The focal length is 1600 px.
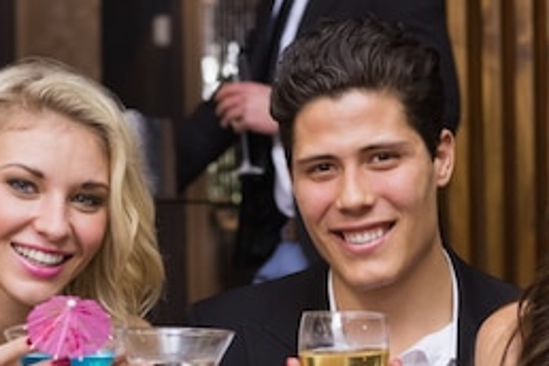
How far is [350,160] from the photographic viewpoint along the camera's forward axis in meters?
2.42

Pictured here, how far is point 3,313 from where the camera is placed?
2.38 m

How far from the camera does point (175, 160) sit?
15.7ft

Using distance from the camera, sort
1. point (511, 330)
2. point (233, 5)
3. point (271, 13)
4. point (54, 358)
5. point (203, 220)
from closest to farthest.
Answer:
point (54, 358) < point (511, 330) < point (271, 13) < point (203, 220) < point (233, 5)

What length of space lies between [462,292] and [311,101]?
38 cm

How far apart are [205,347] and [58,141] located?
504mm

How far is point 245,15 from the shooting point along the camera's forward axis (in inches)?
392

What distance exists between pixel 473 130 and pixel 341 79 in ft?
8.04

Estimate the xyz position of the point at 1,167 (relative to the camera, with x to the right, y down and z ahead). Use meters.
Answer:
(-0.39, -0.02, 2.30)

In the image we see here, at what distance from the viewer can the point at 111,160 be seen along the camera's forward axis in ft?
7.84

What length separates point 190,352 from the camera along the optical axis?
1.95m

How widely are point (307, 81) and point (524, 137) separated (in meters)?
2.37

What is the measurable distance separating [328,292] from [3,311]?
0.51m

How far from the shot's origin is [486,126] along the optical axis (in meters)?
4.78

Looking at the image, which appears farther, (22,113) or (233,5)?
(233,5)

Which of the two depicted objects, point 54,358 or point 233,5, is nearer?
point 54,358

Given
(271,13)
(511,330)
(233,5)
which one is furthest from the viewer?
(233,5)

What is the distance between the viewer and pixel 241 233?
4.30 meters

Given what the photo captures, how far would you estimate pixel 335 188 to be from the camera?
2.41m

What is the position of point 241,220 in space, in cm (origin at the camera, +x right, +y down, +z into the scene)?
(-9, 10, 430)

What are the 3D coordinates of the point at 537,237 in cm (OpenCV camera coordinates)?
(79, 16, 479)

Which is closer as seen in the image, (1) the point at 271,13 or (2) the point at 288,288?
(2) the point at 288,288

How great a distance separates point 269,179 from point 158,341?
2.36 m
